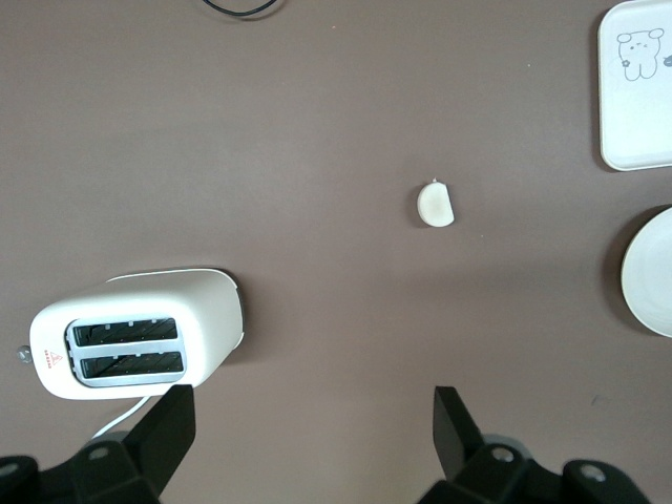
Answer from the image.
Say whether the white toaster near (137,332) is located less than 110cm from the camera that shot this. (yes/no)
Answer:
yes
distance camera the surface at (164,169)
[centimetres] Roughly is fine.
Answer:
62cm
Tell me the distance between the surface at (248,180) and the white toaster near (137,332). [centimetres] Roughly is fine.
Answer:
26cm
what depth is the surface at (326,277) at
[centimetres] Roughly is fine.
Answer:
63cm
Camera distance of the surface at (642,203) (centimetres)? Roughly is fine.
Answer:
59cm
